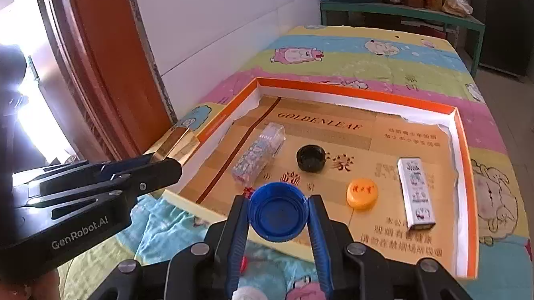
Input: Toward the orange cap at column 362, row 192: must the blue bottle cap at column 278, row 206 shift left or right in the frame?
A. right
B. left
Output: A
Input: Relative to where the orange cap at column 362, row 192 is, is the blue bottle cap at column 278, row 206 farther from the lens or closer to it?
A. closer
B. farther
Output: A
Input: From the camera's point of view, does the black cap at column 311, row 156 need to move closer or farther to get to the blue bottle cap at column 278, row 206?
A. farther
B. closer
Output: B
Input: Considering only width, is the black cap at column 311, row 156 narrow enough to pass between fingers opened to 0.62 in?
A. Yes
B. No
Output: B
